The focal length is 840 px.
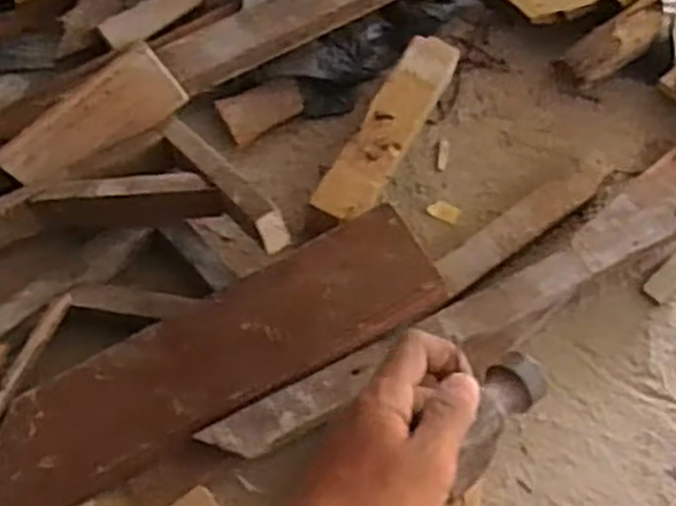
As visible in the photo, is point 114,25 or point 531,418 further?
point 114,25

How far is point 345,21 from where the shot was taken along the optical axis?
0.737m

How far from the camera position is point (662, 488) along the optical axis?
22.90 inches

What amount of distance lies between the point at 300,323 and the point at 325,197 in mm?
110

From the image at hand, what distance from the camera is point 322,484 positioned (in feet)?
1.142

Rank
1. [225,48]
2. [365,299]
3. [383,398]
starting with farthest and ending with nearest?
[225,48], [365,299], [383,398]

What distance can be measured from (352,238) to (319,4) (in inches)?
9.38

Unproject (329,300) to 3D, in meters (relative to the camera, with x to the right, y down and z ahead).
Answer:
(-0.006, 0.034, 0.594)

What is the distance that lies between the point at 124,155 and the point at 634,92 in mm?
442

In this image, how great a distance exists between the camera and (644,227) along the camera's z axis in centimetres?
63.7

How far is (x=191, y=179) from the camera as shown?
2.031 ft

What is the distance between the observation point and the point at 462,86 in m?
0.751

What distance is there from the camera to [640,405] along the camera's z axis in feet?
2.008

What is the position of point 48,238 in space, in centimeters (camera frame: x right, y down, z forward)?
(-22.4, -1.1, 64.9)

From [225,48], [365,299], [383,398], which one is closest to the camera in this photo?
[383,398]

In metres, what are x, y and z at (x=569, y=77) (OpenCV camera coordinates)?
(0.204, -0.154, 0.739)

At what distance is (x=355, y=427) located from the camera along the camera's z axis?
36.8cm

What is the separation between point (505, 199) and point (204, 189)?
0.243 m

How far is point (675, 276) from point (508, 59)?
246 mm

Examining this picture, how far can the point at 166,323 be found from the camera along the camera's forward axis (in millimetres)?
594

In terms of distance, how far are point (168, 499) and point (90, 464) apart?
0.058m

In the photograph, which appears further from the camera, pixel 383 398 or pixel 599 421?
pixel 599 421

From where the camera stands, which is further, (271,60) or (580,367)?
(271,60)
